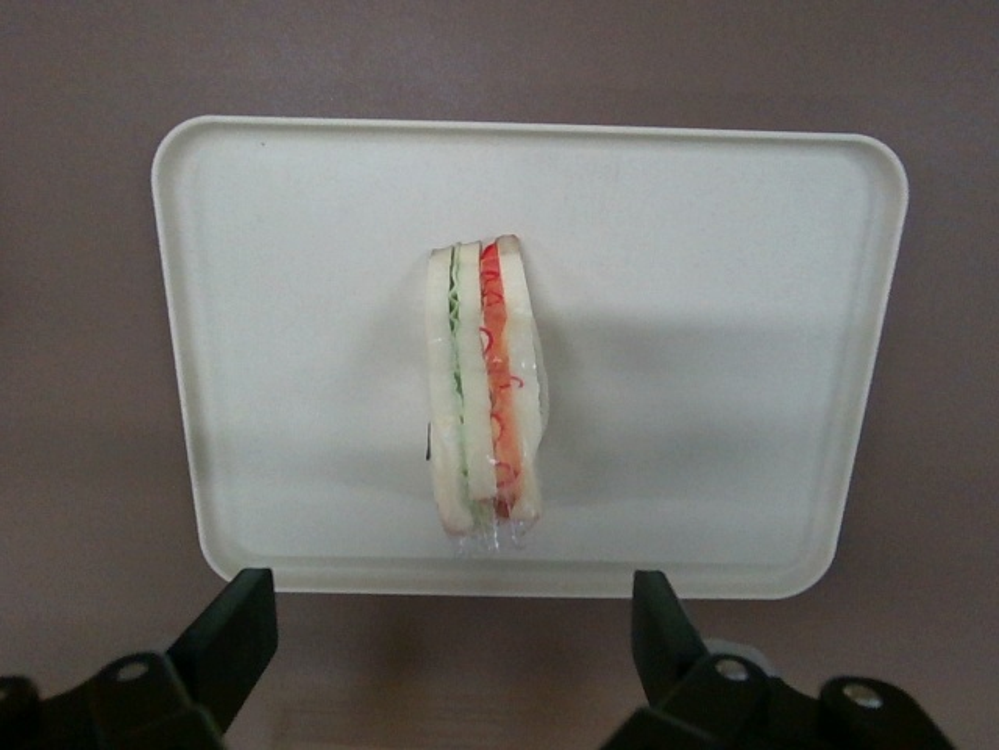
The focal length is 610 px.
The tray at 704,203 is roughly 269 mm across.
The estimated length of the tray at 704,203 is 379 mm.
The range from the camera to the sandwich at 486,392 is 265 mm.
